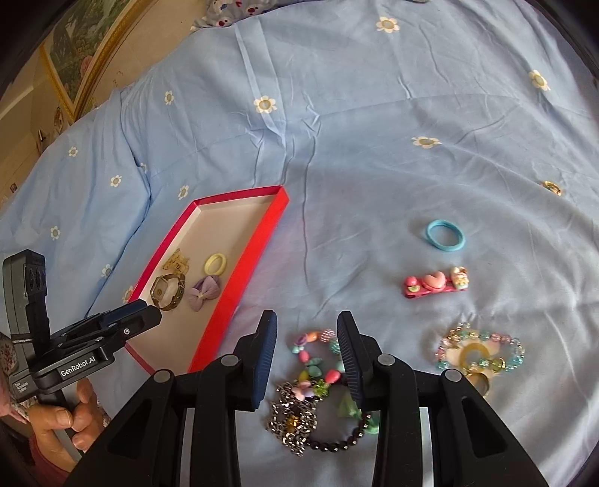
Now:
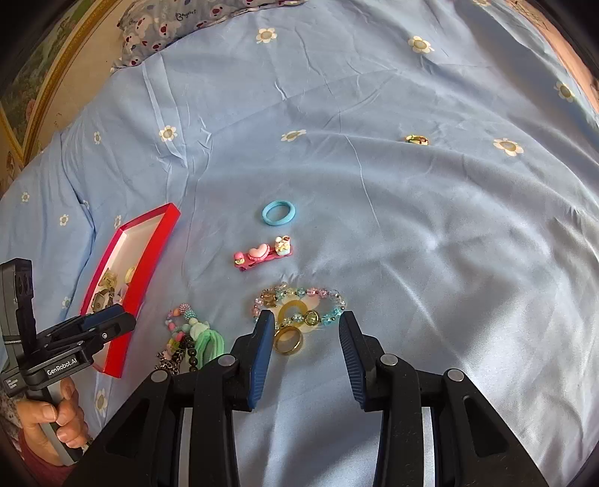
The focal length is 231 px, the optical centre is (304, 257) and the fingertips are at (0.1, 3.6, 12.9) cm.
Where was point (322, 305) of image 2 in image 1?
[502, 352]
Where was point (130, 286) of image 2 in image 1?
[221, 282]
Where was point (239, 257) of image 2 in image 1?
[413, 284]
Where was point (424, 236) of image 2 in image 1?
[570, 294]
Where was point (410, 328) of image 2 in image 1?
[561, 377]
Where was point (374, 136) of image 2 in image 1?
[516, 171]
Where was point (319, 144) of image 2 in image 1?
[466, 164]
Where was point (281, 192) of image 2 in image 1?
[441, 210]
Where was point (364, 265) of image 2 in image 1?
[534, 314]
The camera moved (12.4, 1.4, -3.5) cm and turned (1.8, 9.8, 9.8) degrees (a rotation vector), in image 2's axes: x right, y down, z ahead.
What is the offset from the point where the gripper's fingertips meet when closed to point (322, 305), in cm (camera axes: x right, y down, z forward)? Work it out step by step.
Same point in image 1: (502, 352)
Lens distortion: too large to triangulate
Depth by eye ≈ 16.8 cm
Right of the camera = (x − centre x) × depth / focal length = (322 − 304) × 16.8 / 231 = 1.3 cm
Down from the camera = (y − centre y) × depth / focal length = (305 − 257) × 16.8 / 231 = 3.5 cm
Offset = (right, down, depth) − fingertips = (1.3, 3.5, 16.8) − (0.1, 3.6, 12.9) = (1.2, -0.1, 3.9) cm
Between the fingers? no
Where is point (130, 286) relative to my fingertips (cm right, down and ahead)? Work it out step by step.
Same point in image 1: (221, 282)
Lens distortion: too large to triangulate
Depth by eye ≈ 24.1 cm
Right of the camera ≈ -23.2 cm
Down from the camera ≈ 3.9 cm
Offset = (right, down, depth) − fingertips = (-23.2, 3.9, 24.1) − (0.1, 3.6, 12.9) = (-23.3, 0.3, 11.2) cm
Between the fingers? no
